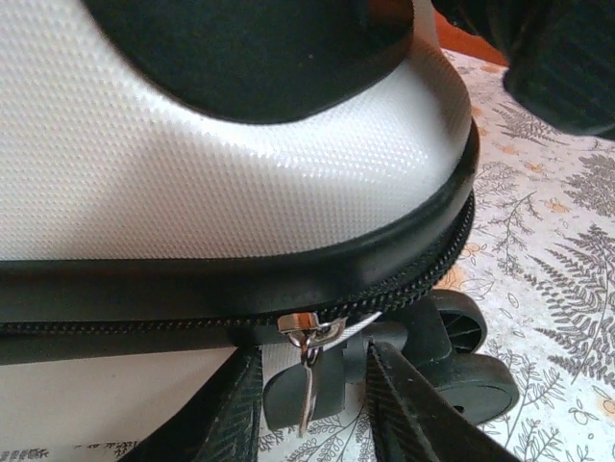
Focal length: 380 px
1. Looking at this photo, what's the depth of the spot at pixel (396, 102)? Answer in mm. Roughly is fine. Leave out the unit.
60
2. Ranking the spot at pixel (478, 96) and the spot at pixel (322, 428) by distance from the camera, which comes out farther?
spot at pixel (478, 96)
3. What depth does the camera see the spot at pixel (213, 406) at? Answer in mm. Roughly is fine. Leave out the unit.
61
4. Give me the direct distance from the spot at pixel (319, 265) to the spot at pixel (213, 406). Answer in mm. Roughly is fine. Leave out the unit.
29
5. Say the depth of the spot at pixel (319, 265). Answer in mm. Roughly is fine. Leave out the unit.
62
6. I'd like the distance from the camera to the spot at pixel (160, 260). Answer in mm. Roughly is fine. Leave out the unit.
60
